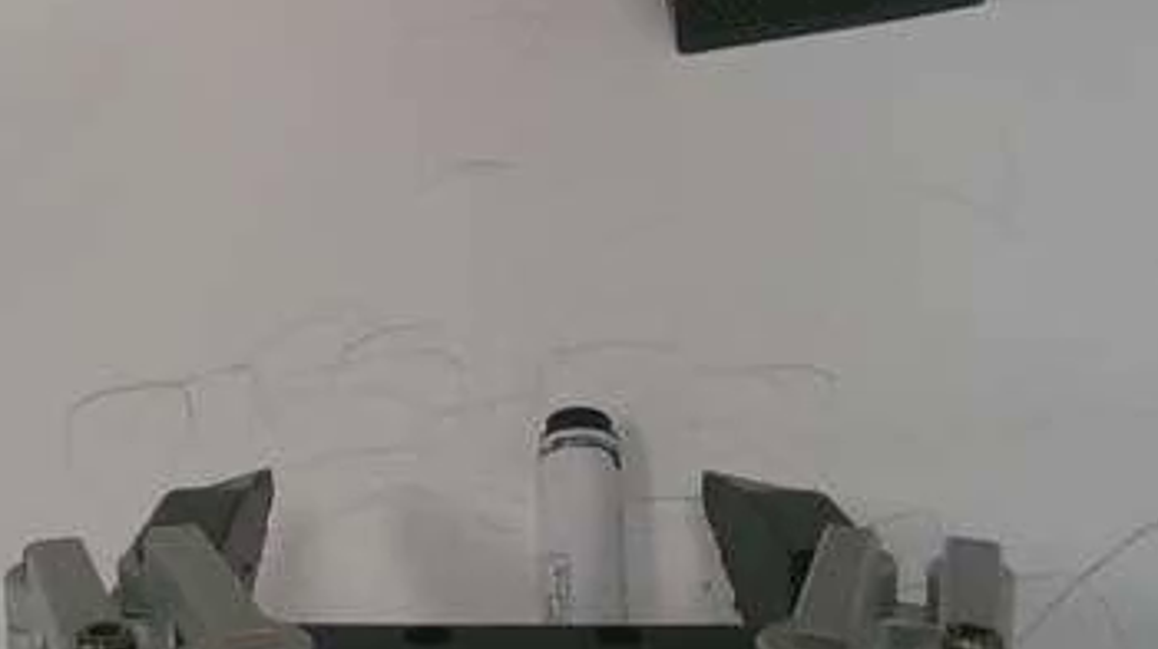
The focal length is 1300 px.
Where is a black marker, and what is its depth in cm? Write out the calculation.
Pixel: (577, 521)
Edge pixels: (538, 516), (627, 514)
Span in pixels = √((627 − 538)² + (516 − 514)²) = 89 px
Actual span ≈ 1.6 cm
Distance = focal length × actual span / span in pixels = 1300 × 1.6 / 89 = 23.4 cm
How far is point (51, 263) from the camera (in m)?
0.31
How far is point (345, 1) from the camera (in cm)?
34.4
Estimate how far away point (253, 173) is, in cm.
31.5
